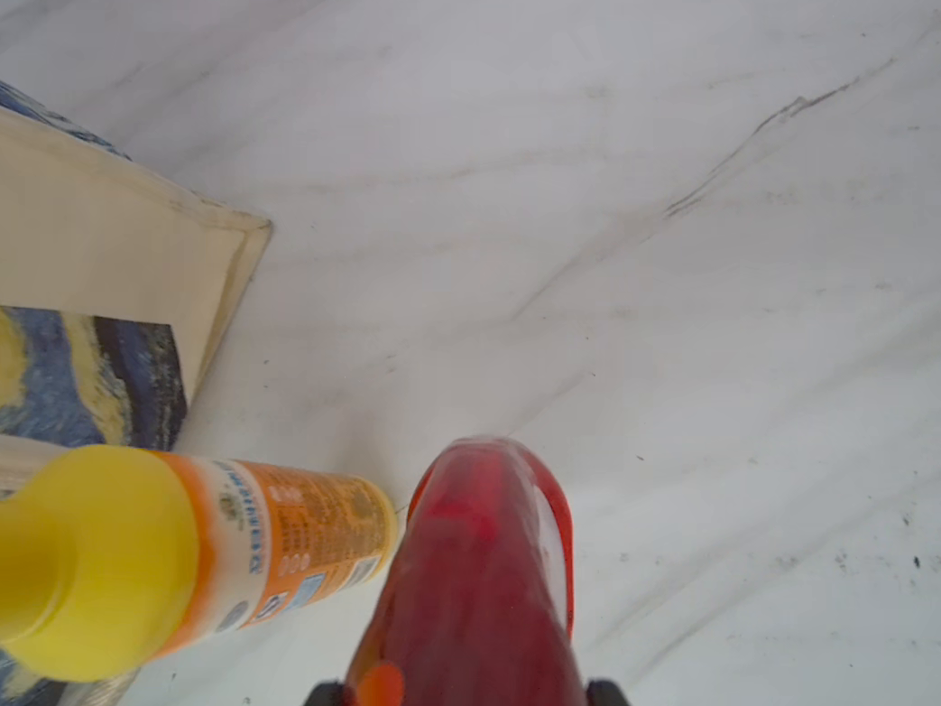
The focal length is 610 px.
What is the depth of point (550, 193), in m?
0.350
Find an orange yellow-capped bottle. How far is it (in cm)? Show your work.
Pixel: (140, 552)
Opposite edges: (80, 449), (144, 661)
Apparent size = √((144 − 80)² + (661 − 449)²) = 221 px
Actual size ≈ 5.1 cm
Distance from the camera = focal length × actual size / apparent size = 610 × 5.1 / 221 = 14.1 cm
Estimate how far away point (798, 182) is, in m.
0.324
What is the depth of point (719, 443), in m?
0.309
